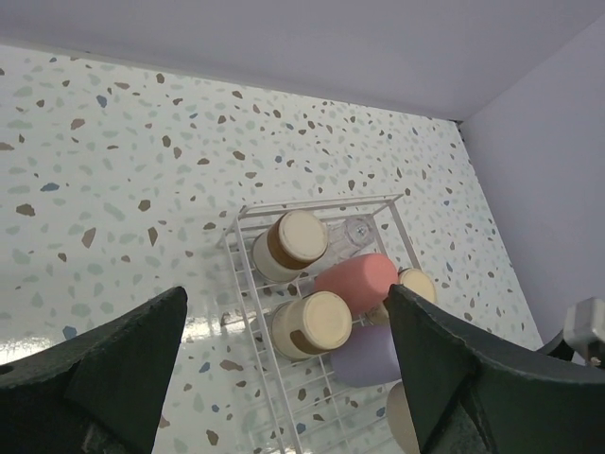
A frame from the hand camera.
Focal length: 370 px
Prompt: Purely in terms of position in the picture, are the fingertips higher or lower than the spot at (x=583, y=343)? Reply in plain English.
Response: In the picture, the fingertips appear higher than the spot at (x=583, y=343).

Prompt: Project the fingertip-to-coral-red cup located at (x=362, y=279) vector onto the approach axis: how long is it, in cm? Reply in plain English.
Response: The forward distance from the fingertips along the approach axis to the coral-red cup located at (x=362, y=279) is 16.7 centimetres.

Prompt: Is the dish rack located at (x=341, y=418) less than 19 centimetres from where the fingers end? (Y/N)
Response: N.

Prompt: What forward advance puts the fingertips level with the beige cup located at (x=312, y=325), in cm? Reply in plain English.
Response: In the gripper's forward direction, the gap from the tips to the beige cup located at (x=312, y=325) measures 10.9 centimetres.

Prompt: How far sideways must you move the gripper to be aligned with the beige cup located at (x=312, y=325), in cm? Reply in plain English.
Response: Laterally, the beige cup located at (x=312, y=325) lies away from the gripper tips by 1.3 centimetres to the right.

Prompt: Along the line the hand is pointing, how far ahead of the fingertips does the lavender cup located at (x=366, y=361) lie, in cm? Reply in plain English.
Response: The approach depth from the fingertips to the lavender cup located at (x=366, y=361) is about 9.5 centimetres.

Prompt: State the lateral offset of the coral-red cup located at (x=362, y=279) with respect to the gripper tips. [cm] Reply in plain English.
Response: The sideways correction needed to align the end effector with the coral-red cup located at (x=362, y=279) is 7.3 centimetres to the right.

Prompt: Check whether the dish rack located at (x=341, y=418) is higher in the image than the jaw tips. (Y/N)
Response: N.

